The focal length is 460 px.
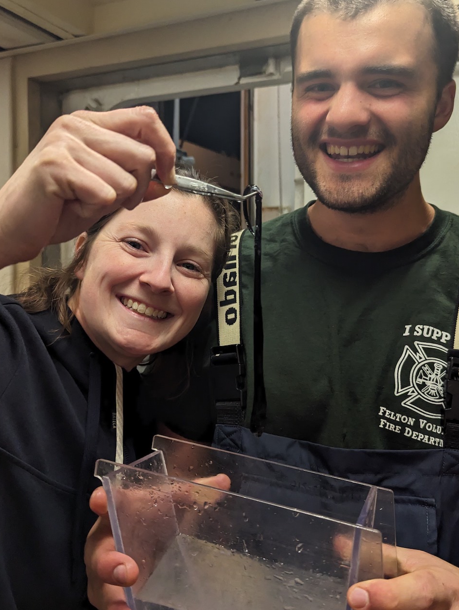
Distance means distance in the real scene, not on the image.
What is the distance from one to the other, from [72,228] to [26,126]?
568mm

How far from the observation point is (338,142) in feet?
2.18

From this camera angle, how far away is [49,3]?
78 centimetres

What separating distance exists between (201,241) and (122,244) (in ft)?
0.40

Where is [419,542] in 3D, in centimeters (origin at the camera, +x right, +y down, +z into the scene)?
(26, 32, 65)

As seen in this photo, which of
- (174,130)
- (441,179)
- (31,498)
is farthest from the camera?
(174,130)

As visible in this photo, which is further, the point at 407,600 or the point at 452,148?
the point at 452,148

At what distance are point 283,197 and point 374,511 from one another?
1.81 ft

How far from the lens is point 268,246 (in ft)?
2.75

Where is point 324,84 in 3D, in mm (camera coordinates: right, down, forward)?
(141, -328, 663)

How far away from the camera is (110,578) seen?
0.51m

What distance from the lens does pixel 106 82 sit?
935 mm

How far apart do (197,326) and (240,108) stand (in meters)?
0.43

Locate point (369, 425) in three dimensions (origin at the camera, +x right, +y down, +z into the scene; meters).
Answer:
(0.21, 0.18, 0.72)

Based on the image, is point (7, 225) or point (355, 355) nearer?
point (7, 225)

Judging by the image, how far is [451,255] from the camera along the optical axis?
0.71 meters

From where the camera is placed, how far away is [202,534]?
1.63 feet

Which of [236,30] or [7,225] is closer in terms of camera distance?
[7,225]

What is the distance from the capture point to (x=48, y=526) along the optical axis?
0.67 meters

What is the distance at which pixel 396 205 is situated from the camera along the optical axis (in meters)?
0.71

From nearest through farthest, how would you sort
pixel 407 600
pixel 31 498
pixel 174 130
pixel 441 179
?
pixel 407 600 → pixel 31 498 → pixel 441 179 → pixel 174 130

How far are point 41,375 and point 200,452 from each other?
0.84 feet

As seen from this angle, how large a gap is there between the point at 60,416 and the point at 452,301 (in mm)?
606
